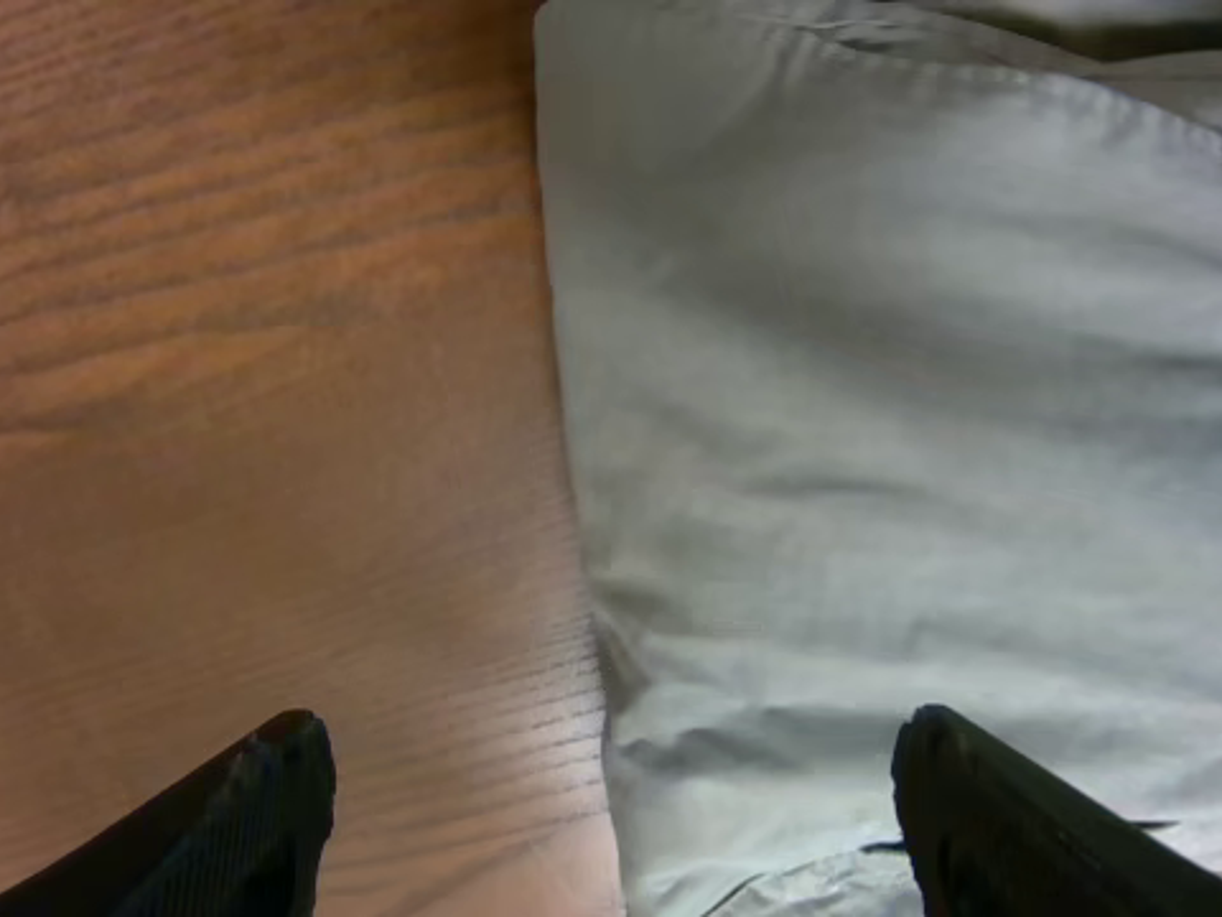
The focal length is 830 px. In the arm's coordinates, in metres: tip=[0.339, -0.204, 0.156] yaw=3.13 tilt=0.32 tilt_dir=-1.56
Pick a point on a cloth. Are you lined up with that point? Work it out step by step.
Cloth: pixel (986, 281)
Spot straight below the gripper: (617, 499)
Error right in the image ≈ 0.103 m
Error up in the image ≈ 0.065 m
Image right, in the arm's axes = (cos(yaw), sin(yaw)) = (cos(3.13), sin(3.13)) = (-1.000, 0.012)
Image up, in the arm's axes = (-sin(yaw), cos(yaw)) = (-0.012, -1.000)
Move = error right · image right + error up · image up = 0.103 · (-1.000, 0.012) + 0.065 · (-0.012, -1.000) = (-0.104, -0.064) m
Goal = tip + move = (0.339, -0.204) + (-0.104, -0.064) = (0.235, -0.268) m
Length of the move = √((-0.104)² + (-0.064)²) = 0.122 m
Lined up (within 0.02 m)? 0.122 ≥ 0.02, so no
